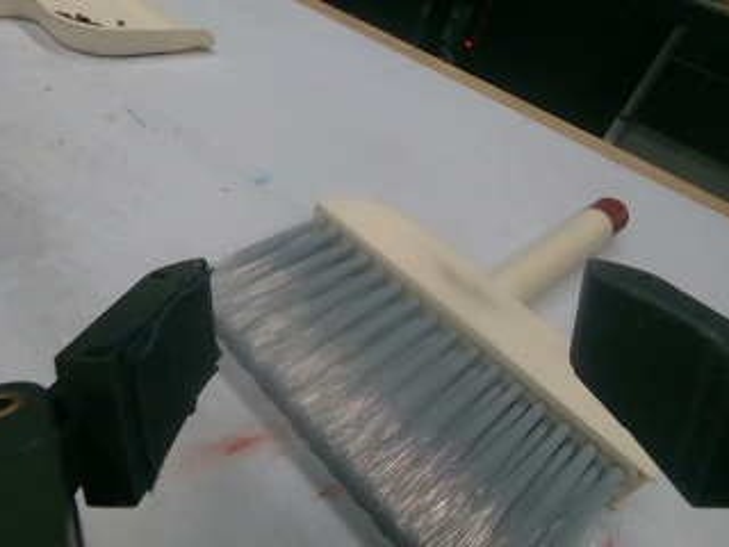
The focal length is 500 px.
Input: distance from camera to point (x=572, y=479) (mm)?
Output: 153 millimeters
Input: distance from camera to point (x=288, y=463) (mm)?
Output: 153 millimeters
Input: distance from camera to point (x=85, y=229) (mm)?
Output: 204 millimeters
Input: distance from camera to point (x=454, y=58) (mm)?
Output: 1930 millimeters
Input: distance from camera to point (x=536, y=78) (mm)?
Output: 1754 millimeters
Input: distance from camera to point (x=146, y=33) (mm)?
Output: 329 millimeters
